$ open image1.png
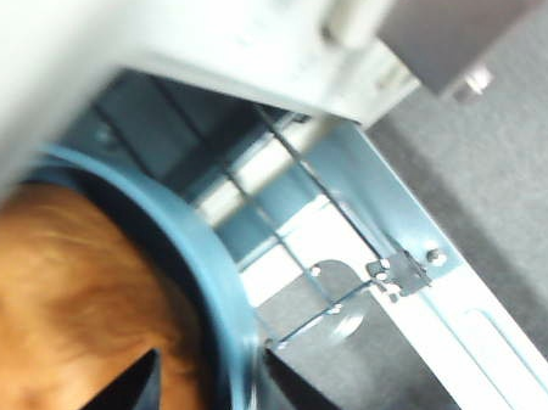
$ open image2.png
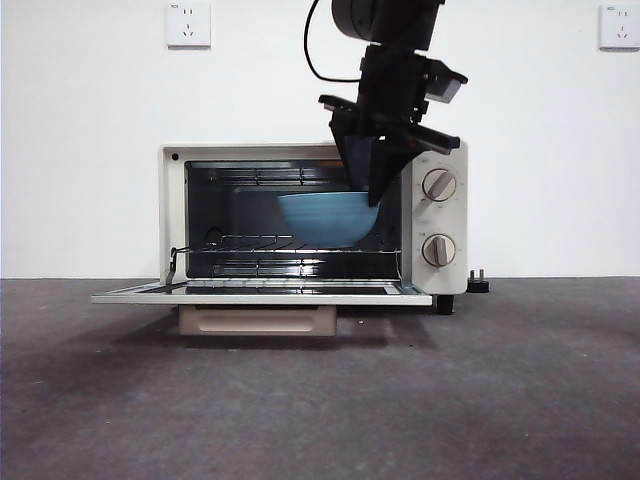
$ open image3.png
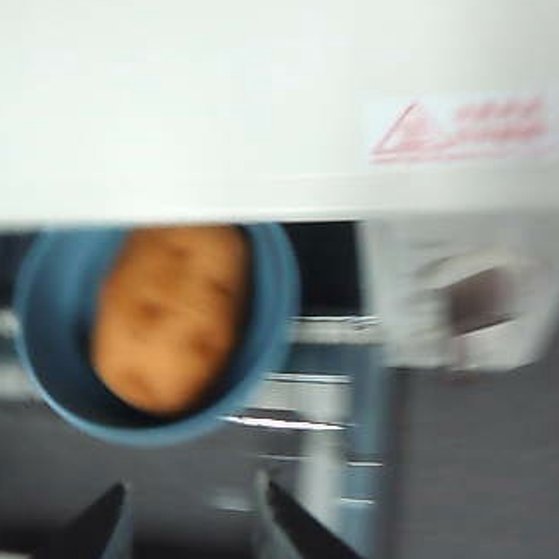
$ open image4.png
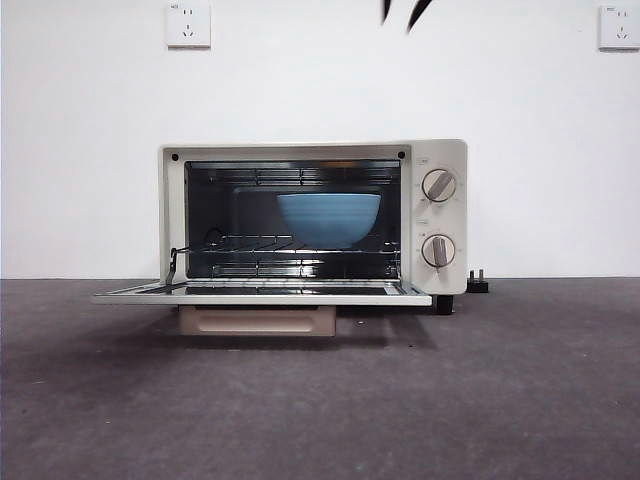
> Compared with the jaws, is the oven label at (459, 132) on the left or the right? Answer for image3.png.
right
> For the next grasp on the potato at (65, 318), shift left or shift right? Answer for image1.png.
left
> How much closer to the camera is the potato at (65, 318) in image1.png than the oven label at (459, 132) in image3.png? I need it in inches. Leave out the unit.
4.1
